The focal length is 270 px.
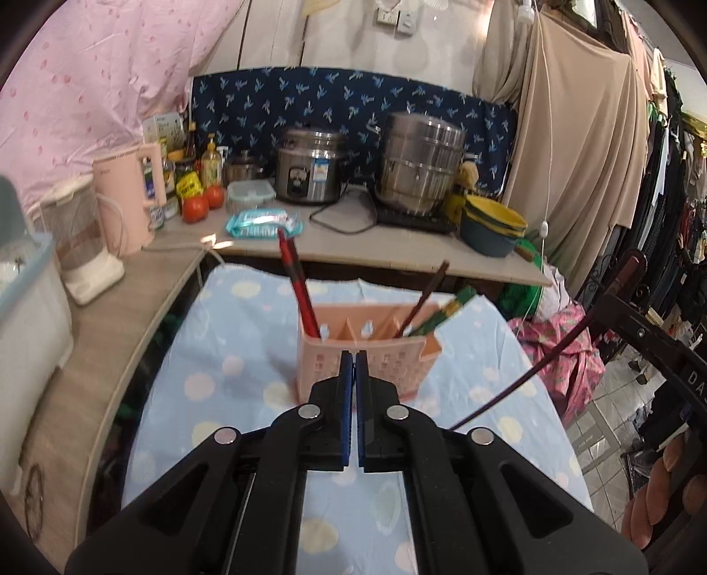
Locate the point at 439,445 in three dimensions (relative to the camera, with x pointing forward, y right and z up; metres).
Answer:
(0.062, 0.023, -0.043)

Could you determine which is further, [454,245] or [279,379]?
[454,245]

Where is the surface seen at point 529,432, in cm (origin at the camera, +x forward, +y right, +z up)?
(34.5, 29.9, -24.9)

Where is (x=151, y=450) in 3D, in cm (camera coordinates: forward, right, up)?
(23.0, -26.4, -21.3)

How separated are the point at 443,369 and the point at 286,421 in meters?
0.428

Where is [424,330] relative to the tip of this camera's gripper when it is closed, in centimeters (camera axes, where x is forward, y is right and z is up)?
(16.8, 8.0, -1.4)

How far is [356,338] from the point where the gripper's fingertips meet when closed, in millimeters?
226

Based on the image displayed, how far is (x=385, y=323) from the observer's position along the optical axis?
0.354 m

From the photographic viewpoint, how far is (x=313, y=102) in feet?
2.966

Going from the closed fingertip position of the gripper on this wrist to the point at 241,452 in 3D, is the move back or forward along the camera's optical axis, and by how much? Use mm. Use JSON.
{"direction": "back", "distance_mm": 69}

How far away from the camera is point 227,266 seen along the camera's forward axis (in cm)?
58.0

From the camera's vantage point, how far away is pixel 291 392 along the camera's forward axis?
0.360 metres

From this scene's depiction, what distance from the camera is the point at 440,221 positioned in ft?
2.834

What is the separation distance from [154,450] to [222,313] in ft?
0.912

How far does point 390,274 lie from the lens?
2.408ft

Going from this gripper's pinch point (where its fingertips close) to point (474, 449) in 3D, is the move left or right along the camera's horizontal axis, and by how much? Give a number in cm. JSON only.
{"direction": "right", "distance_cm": 3.2}

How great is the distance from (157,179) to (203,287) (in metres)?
0.278

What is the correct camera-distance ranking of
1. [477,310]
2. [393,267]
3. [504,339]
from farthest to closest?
[393,267]
[477,310]
[504,339]

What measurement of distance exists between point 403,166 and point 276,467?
0.831m

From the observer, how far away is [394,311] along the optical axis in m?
0.348

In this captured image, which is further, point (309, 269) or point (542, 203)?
point (542, 203)

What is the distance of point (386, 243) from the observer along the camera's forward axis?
761 millimetres

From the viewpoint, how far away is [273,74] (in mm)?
808

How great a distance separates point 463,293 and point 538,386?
36.0 cm

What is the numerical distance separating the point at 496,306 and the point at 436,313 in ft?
2.778

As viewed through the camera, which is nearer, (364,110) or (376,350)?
(376,350)

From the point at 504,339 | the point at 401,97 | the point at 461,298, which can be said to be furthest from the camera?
the point at 401,97
